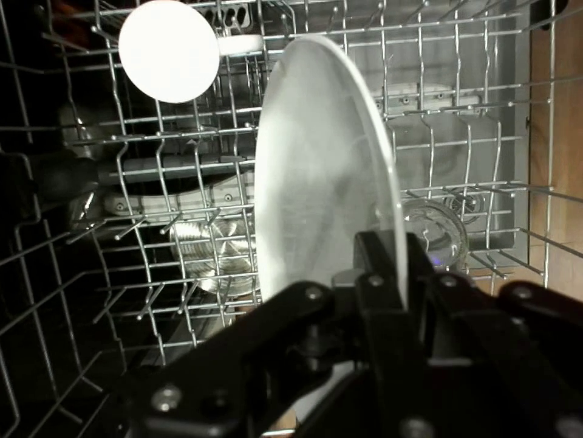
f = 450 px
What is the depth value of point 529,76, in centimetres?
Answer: 49.9 centimeters.
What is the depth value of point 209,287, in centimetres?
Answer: 55.2 centimeters.
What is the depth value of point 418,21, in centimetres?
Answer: 48.6 centimeters.
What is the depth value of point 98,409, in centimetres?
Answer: 48.0 centimeters.
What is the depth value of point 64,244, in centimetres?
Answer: 49.4 centimeters.
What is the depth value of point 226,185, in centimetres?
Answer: 51.6 centimeters.
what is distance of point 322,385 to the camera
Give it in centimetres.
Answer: 12.5 centimeters.
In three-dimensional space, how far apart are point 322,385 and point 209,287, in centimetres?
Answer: 44.1 centimeters.
